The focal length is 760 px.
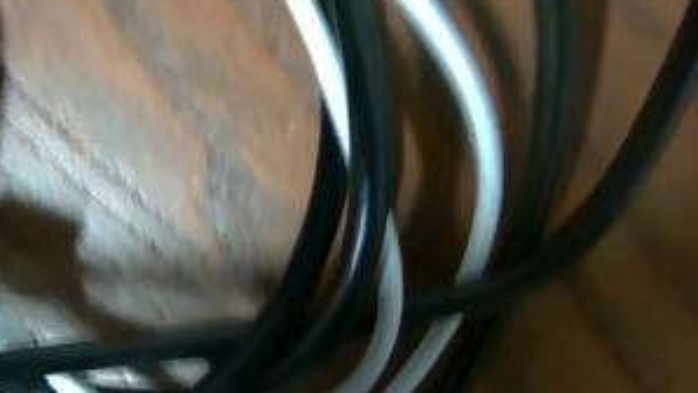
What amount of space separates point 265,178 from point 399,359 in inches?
1.25

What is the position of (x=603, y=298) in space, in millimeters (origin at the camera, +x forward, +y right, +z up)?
(109, 34, -14)

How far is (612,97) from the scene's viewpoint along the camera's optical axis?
106 millimetres

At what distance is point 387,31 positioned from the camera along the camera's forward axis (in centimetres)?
10.5

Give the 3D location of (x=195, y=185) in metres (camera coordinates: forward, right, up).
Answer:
(0.106, -0.022, 0.001)

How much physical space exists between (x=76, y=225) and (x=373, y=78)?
4.7 centimetres

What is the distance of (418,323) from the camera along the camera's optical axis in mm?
104

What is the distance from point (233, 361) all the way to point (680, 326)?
61mm

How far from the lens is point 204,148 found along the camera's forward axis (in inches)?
4.16

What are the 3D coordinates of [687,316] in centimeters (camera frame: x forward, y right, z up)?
(11.0, 4.6, -1.7)

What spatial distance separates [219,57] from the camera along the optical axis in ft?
0.343

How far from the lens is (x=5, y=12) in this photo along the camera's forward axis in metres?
0.103

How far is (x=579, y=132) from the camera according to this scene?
107 millimetres

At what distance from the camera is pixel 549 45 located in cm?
10.3

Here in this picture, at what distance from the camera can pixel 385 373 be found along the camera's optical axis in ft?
0.356

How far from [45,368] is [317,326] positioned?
0.118 ft
